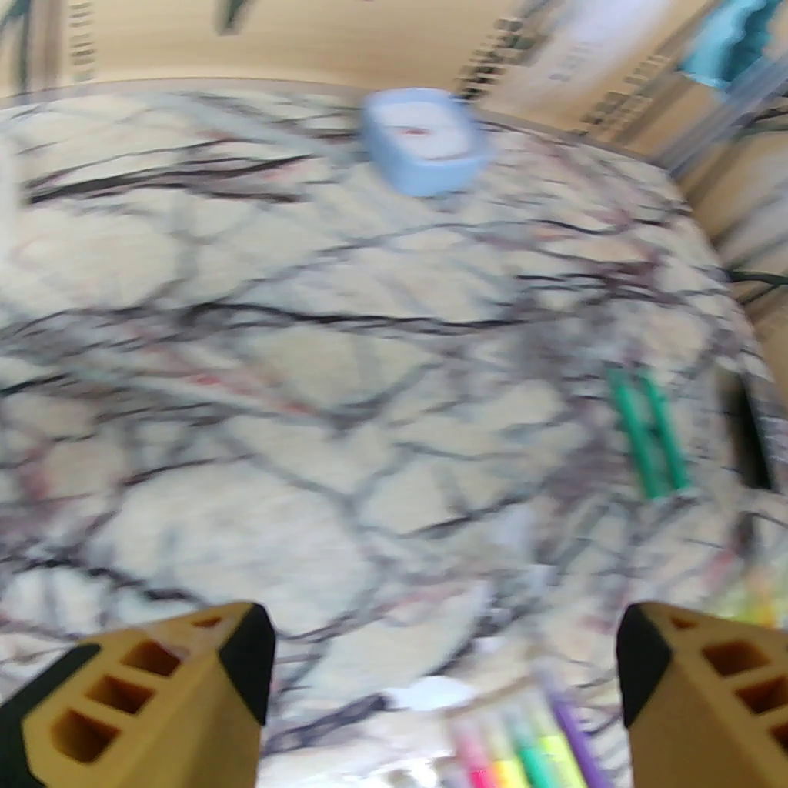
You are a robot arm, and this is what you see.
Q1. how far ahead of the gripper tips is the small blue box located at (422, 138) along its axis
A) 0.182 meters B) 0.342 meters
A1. B

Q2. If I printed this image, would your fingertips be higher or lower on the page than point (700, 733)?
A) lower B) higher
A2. B

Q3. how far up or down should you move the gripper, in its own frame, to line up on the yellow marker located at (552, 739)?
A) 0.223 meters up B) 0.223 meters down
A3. B

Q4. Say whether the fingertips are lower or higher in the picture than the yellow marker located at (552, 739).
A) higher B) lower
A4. A

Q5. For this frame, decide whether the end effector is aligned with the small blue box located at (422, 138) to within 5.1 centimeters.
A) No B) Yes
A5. A

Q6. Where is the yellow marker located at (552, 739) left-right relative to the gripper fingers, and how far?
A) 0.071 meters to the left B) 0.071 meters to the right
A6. B

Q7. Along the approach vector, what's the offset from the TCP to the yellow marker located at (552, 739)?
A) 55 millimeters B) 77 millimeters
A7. A

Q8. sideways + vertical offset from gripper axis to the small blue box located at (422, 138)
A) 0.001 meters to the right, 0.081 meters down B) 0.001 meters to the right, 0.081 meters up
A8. B

